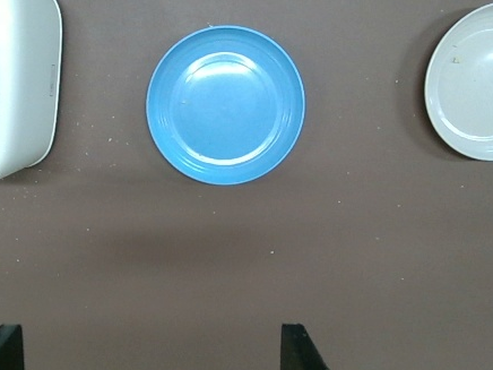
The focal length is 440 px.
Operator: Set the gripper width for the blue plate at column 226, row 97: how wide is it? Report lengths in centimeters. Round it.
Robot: 20 centimeters.
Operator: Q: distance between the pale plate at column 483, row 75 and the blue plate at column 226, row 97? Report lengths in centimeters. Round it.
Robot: 33 centimeters.
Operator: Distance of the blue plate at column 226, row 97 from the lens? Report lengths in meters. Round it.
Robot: 0.56 meters.
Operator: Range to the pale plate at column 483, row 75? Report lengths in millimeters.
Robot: 557 millimeters.
